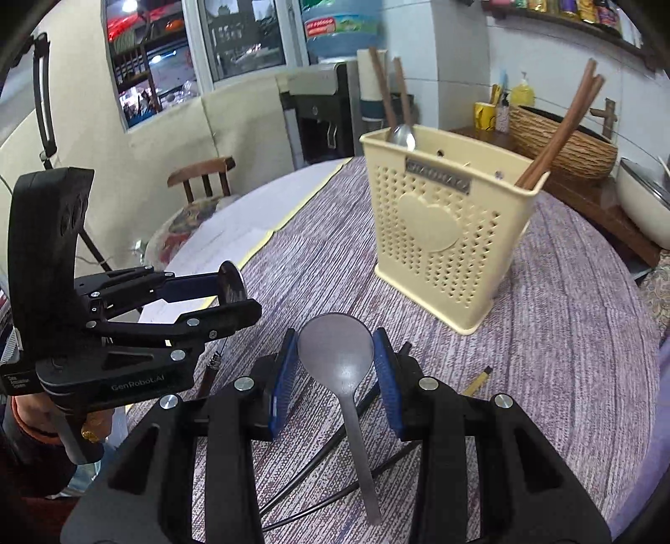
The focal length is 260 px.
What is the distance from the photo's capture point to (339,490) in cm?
13.8

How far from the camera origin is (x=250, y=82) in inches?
29.13

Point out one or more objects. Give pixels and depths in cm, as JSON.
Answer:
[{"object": "plain steel spoon", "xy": [336, 352], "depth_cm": 11.1}, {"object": "yellow-tipped stick", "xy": [478, 383], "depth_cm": 17.7}]

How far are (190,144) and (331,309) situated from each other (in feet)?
2.850

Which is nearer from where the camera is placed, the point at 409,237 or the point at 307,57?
the point at 409,237

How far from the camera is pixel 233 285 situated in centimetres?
16.8

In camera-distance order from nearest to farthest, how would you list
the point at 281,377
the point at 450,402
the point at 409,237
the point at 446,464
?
the point at 446,464 → the point at 450,402 → the point at 281,377 → the point at 409,237

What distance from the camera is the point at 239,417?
2.46 inches

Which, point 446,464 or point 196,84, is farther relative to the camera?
point 196,84

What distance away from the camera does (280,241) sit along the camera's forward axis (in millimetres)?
358

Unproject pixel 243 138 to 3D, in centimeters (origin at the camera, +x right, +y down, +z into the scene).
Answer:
(-35.5, -50.6, 85.4)

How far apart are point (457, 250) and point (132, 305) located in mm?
239

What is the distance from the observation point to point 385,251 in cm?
25.9

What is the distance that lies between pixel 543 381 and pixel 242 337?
0.998 ft

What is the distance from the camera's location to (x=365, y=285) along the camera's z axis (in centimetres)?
28.2

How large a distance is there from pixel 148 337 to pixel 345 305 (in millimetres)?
195

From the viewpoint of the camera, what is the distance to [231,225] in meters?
0.409

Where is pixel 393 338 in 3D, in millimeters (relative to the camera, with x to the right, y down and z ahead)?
(53, 63, 229)
